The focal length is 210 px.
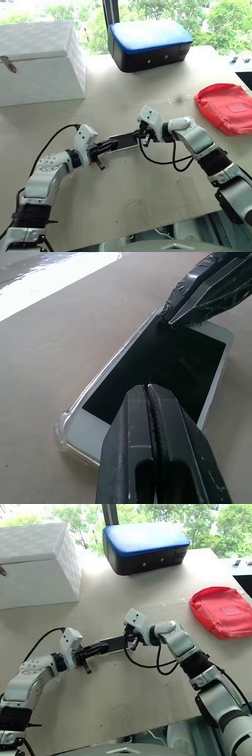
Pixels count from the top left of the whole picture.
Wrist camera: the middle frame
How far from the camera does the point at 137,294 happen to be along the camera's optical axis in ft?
0.602

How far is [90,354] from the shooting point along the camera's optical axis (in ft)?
0.420

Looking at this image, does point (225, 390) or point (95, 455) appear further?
point (225, 390)

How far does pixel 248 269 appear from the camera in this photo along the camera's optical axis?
0.113m

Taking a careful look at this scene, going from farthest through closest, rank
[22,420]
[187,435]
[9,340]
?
[9,340] → [22,420] → [187,435]

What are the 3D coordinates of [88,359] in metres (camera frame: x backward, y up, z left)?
(-0.125, 0.011, 0.022)

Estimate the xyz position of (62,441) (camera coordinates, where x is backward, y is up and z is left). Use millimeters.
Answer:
(-86, -26, 26)

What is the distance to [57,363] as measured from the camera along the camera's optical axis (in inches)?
4.72

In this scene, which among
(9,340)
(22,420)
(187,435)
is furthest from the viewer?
(9,340)

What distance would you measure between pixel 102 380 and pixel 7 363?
0.174 feet

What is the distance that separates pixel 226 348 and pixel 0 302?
0.518 ft

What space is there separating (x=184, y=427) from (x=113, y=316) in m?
0.114

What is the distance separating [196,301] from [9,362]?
0.359 ft

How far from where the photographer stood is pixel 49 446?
9.1cm

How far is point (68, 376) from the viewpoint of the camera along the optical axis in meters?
0.116

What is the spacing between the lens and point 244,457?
4.04 inches

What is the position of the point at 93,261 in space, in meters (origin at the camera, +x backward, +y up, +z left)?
(-0.213, 0.117, 0.033)

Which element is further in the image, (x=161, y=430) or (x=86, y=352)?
(x=86, y=352)

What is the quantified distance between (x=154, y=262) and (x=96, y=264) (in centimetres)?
6.8

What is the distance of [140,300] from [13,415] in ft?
0.434

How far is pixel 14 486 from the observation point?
0.079 metres

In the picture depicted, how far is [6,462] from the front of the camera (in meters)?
0.084
